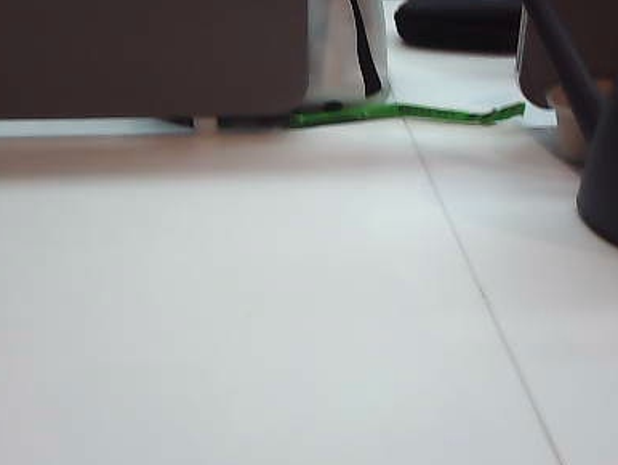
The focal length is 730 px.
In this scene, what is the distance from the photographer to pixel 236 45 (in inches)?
26.10

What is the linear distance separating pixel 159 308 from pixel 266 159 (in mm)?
244

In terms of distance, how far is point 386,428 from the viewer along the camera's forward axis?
34.8 centimetres

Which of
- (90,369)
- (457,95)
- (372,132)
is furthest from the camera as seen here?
(457,95)

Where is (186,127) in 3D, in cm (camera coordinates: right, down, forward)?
(-12.3, -10.6, 72.8)

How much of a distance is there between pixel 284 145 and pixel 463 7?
0.462 metres

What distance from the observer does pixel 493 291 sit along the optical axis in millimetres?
455

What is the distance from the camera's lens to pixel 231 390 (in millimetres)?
374

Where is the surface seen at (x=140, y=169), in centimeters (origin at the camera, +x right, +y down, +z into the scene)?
(-14.8, -5.6, 63.6)

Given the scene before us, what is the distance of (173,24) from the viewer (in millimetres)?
650

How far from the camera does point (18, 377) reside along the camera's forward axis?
15.15 inches

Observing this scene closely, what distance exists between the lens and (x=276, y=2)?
2.116ft

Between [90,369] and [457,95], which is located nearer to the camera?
[90,369]

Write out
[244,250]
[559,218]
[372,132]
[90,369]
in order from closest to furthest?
[90,369] < [244,250] < [559,218] < [372,132]

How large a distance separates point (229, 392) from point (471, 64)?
68.7 cm

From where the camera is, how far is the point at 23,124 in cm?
73.9

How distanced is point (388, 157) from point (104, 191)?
248 millimetres

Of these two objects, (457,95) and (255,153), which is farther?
(457,95)

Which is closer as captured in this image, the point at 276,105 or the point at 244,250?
the point at 244,250

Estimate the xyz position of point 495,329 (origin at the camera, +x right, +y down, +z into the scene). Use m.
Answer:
(0.106, 0.055, 0.420)

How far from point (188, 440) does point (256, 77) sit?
0.414 metres

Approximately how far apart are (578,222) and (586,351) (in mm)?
161

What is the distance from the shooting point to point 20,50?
65.6 cm
